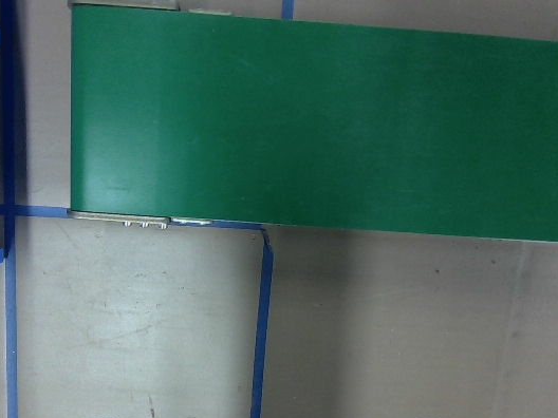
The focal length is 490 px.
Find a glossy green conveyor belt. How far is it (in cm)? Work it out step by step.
Location: (209, 116)
Opposite edges: (313, 225), (326, 24)
Span in the image = √((326 - 313)² + (225 - 24)²) = 201 px
Real span ≈ 14.9 cm
Distance = focal length × real span / span in the image = 490 × 14.9 / 201 = 36.3 cm
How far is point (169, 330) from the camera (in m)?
0.474
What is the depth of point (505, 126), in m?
0.376
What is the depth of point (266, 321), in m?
0.473
